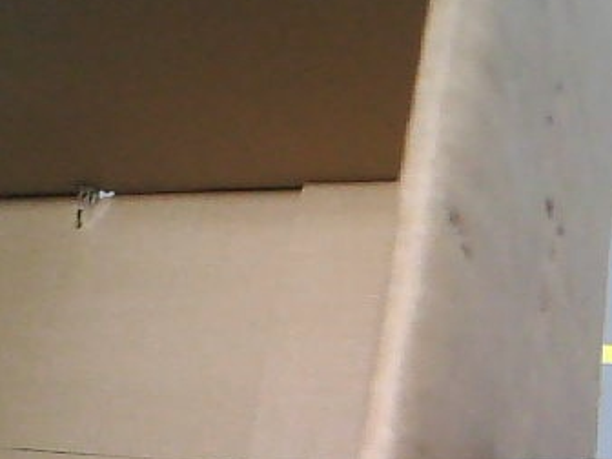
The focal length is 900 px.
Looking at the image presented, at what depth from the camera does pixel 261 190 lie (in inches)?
16.15

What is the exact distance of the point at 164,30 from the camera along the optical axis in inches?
12.61

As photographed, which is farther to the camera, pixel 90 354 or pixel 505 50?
pixel 90 354

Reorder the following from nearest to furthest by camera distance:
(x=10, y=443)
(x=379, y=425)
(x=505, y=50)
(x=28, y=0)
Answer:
(x=379, y=425) < (x=505, y=50) < (x=28, y=0) < (x=10, y=443)

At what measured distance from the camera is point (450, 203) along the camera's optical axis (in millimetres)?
107

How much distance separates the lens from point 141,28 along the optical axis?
1.052ft

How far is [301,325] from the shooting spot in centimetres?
37.0

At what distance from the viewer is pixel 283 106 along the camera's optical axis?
347mm

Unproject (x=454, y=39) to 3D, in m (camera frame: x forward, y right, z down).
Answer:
(0.113, 0.019, -0.024)

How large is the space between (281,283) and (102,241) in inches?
3.76

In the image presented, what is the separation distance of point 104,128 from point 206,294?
80 millimetres

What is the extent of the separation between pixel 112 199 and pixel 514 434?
1.107 ft

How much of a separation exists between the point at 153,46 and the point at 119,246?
0.408 feet

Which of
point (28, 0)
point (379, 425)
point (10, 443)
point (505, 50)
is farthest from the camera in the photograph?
point (10, 443)

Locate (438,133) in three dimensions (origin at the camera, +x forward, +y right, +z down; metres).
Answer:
(0.107, 0.016, -0.011)

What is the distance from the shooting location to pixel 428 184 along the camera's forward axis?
0.105 metres

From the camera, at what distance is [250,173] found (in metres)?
0.396

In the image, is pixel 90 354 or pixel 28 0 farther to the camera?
pixel 90 354

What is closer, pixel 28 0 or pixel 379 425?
pixel 379 425

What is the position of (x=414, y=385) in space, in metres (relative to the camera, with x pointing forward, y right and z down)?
(0.095, 0.012, 0.017)

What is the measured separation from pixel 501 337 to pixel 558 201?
0.047 m

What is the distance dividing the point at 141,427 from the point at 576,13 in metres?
0.262

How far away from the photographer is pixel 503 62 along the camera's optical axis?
0.405 feet
